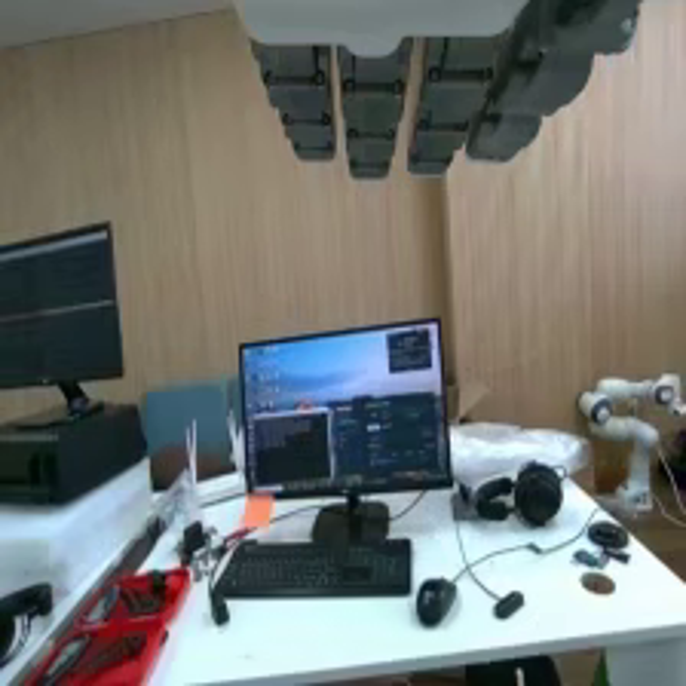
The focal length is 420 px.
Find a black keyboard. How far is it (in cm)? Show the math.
Pixel: (255, 571)
Opposite edges: (228, 568), (408, 568)
Size in the image = 408 - 228 = 180 px
Actual size ≈ 42.6 cm
Depth = focal length × actual size / size in the image = 420 × 42.6 / 180 = 99.4 cm
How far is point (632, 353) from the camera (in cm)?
262.9
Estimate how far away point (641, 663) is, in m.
0.732
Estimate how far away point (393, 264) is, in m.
2.765
